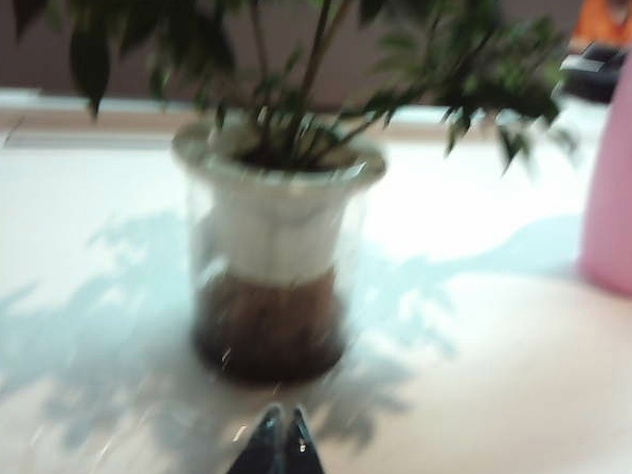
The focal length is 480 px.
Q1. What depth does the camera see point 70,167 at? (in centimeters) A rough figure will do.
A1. Roughly 51cm.

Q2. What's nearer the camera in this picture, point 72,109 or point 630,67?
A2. Point 630,67.

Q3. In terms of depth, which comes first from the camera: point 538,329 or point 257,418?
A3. It looks like point 257,418 is nearer.

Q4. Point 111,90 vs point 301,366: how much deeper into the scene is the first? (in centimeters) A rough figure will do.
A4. Estimated 41cm.

